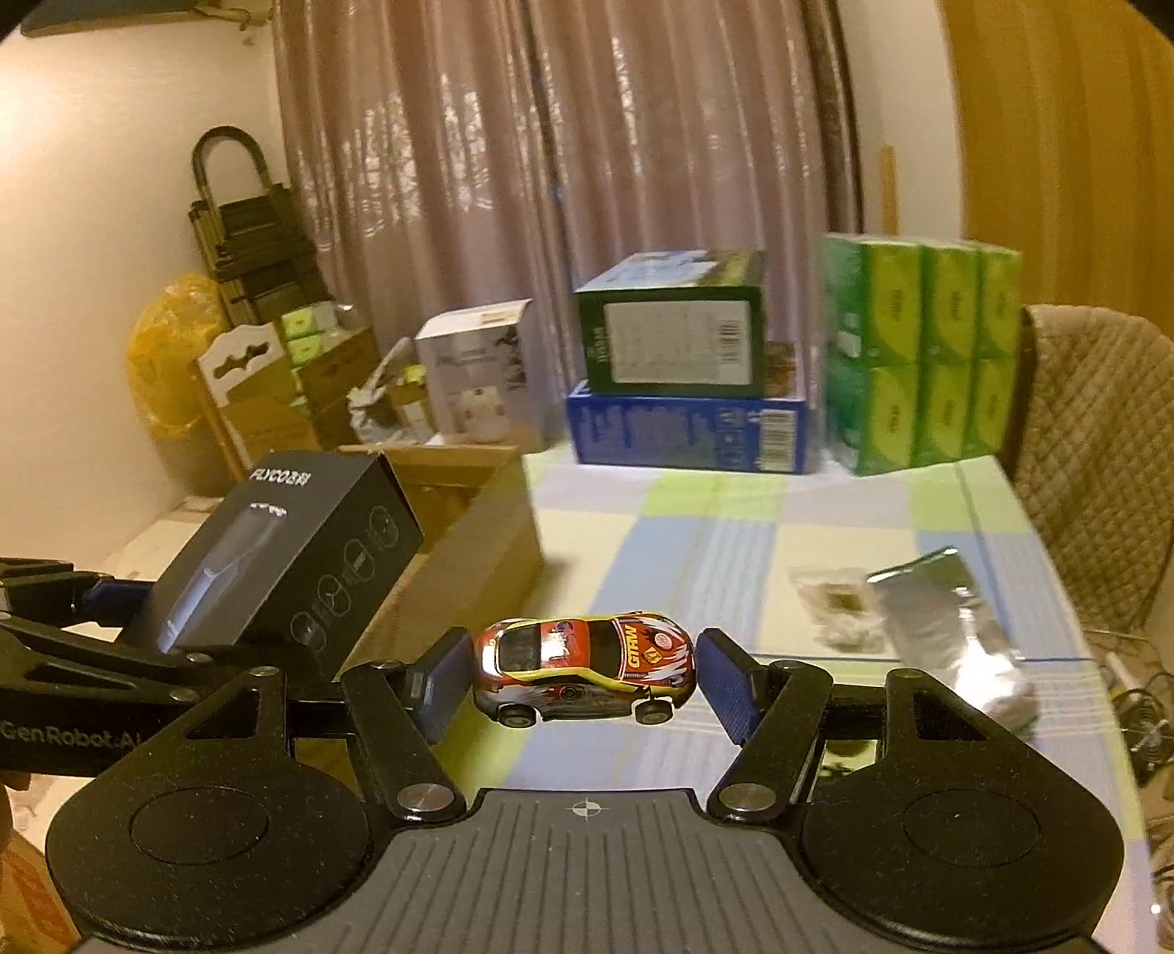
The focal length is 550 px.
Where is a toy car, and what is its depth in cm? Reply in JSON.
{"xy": [596, 667], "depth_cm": 12.5}
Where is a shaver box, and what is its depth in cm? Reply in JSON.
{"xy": [283, 577], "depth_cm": 15.3}
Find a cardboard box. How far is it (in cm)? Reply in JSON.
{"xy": [670, 323], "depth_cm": 55.2}
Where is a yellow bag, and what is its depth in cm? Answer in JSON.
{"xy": [181, 323], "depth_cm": 119.7}
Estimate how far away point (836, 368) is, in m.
0.566
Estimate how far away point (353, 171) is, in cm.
152.6
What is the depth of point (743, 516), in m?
0.551
